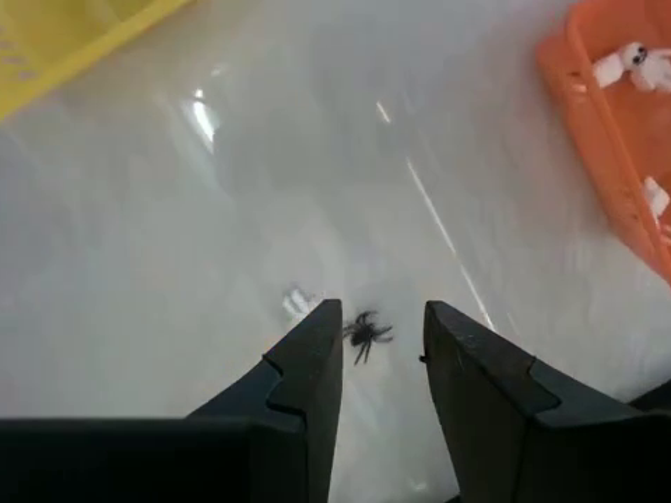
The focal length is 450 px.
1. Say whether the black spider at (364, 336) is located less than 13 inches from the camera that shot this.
yep
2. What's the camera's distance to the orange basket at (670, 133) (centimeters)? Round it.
The camera is 24 centimeters from the orange basket at (670, 133).
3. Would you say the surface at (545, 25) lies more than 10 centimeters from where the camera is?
yep
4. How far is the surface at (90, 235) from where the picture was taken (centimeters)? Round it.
The surface at (90, 235) sits about 24 centimeters away.
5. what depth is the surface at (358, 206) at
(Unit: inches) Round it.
That's 9 inches.
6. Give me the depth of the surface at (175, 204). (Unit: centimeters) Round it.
The camera is 23 centimeters from the surface at (175, 204).
